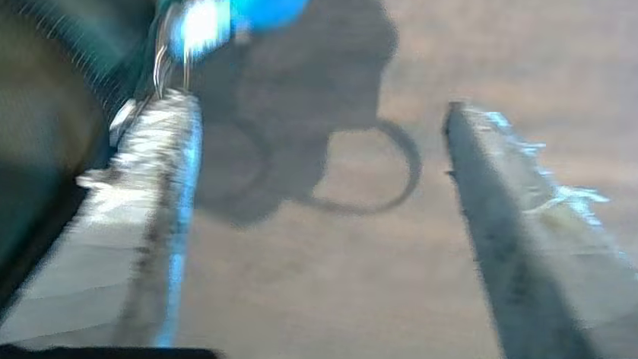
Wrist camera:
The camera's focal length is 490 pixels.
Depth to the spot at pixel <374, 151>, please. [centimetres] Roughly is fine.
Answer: roughly 33 cm
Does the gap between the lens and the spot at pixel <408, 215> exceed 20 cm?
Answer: yes
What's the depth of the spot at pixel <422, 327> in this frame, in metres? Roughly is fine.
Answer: roughly 0.43 m
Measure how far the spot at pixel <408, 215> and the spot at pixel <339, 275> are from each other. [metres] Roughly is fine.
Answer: roughly 0.08 m
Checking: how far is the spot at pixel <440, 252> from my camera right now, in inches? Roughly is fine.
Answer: roughly 15 in
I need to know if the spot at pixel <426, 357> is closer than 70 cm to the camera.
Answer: yes
